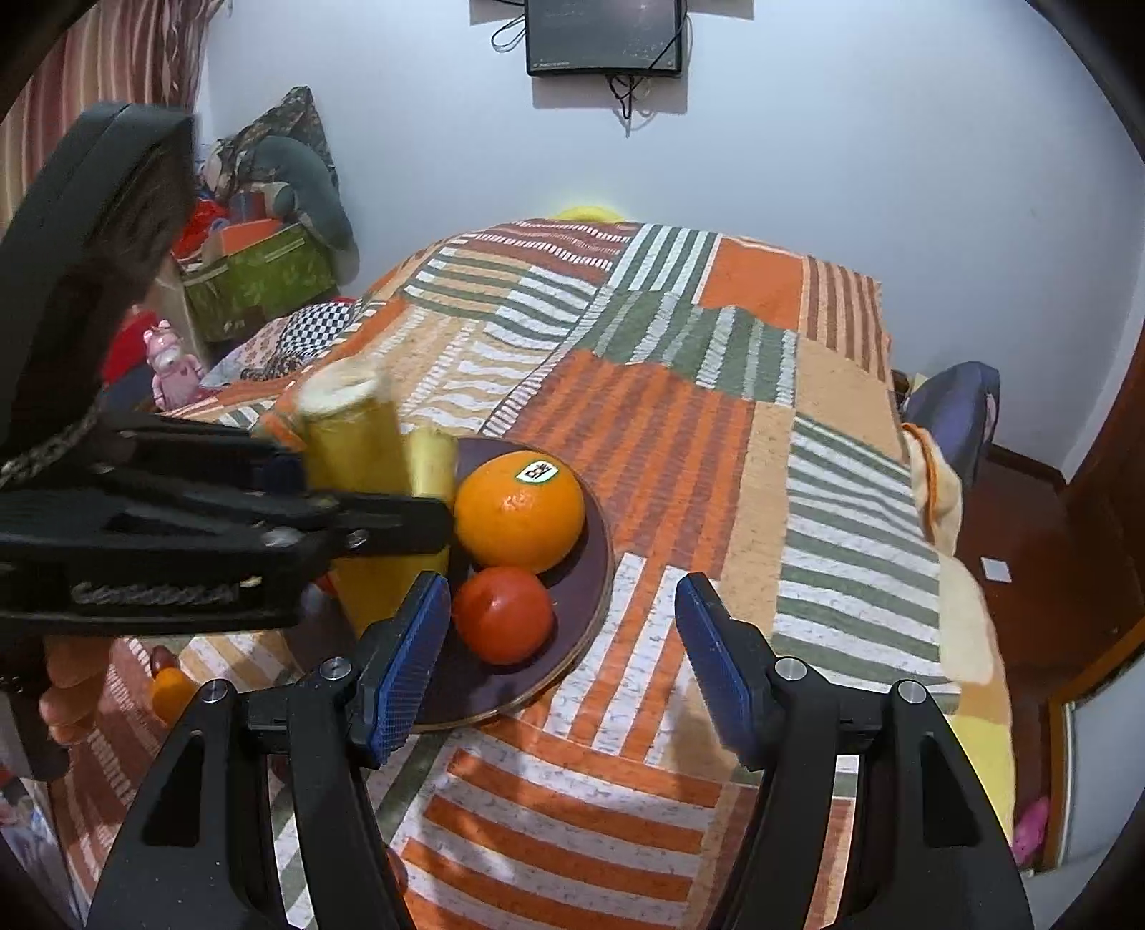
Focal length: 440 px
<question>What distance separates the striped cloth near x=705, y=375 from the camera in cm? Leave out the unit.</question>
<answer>35.8</answer>
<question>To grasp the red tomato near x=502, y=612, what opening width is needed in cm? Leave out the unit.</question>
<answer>4.2</answer>
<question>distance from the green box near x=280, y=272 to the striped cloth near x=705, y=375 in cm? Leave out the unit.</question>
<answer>144.9</answer>
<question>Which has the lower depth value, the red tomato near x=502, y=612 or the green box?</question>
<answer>red tomato</answer>
